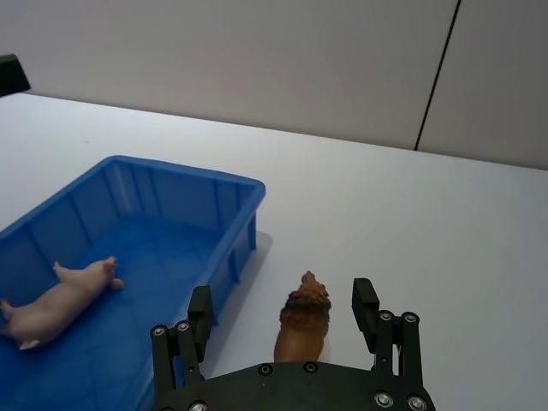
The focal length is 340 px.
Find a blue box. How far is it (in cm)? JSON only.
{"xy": [184, 170], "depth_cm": 33.9}
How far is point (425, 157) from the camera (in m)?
0.501
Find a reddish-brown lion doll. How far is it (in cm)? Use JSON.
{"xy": [301, 321], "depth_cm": 21.9}
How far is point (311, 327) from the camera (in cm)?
21.8
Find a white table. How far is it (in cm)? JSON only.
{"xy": [402, 206], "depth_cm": 41.4}
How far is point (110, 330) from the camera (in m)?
0.270
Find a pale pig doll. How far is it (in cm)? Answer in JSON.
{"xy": [60, 295], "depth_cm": 25.5}
